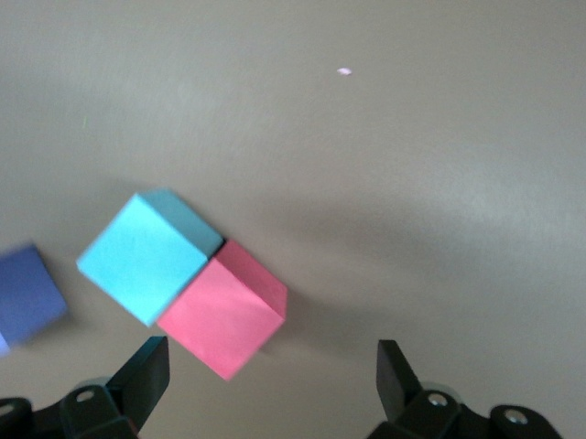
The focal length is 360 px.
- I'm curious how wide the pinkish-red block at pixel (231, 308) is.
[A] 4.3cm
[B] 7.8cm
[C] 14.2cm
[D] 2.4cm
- [B]
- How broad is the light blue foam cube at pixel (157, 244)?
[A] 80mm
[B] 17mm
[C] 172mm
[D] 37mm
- [A]
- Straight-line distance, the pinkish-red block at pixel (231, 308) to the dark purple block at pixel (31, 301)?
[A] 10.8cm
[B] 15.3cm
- [B]
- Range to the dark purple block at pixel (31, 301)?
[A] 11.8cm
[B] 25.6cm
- [B]
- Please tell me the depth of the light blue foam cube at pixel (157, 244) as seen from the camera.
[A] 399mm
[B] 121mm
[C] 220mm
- [C]
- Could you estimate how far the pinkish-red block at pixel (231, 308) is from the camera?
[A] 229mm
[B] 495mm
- [A]
